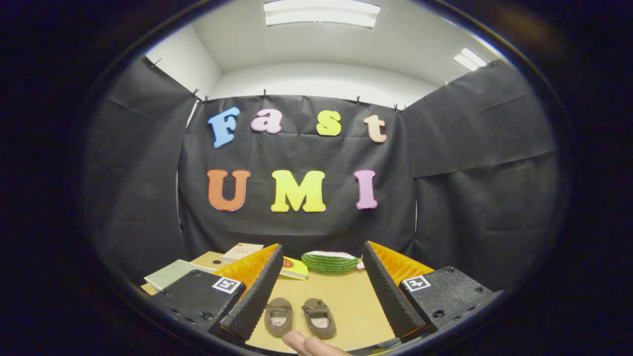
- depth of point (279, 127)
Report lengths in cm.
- About 115.7 centimetres.
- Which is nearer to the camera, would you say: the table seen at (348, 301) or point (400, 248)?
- The table seen at (348, 301) is closer.
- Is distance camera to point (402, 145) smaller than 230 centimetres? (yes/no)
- yes
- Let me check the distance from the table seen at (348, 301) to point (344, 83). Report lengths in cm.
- 219.9 centimetres
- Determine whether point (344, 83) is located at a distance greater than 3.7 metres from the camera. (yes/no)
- no
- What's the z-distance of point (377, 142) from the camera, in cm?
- Approximately 122.0 centimetres.
